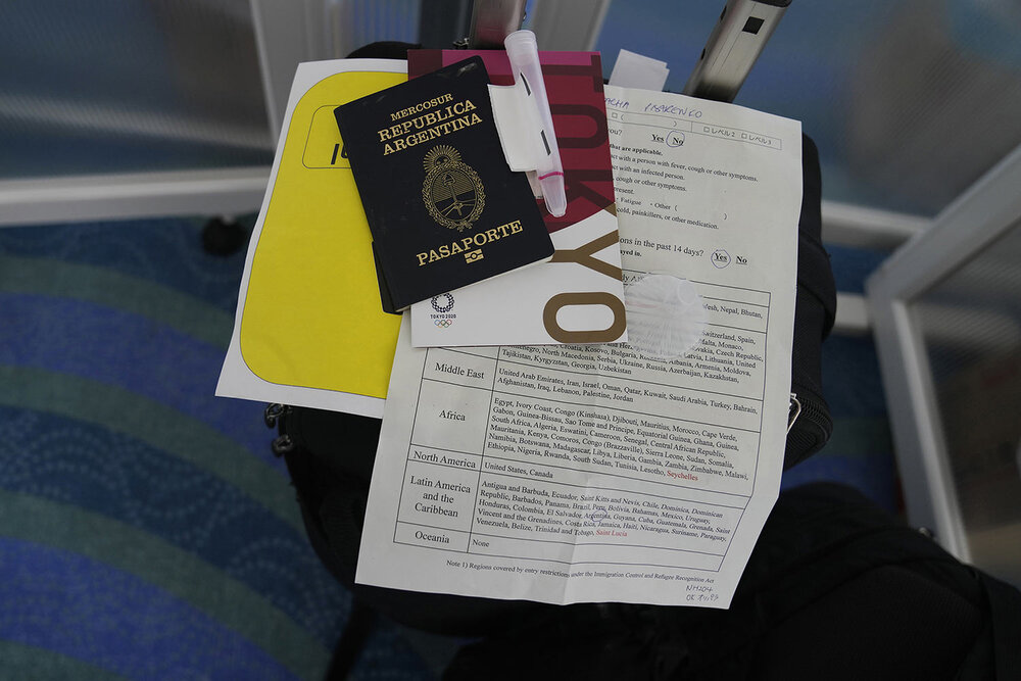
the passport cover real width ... 0.086m.
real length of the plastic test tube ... 0.112m.
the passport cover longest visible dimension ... 0.122m.
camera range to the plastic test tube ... 0.509m.
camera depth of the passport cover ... 0.501m.
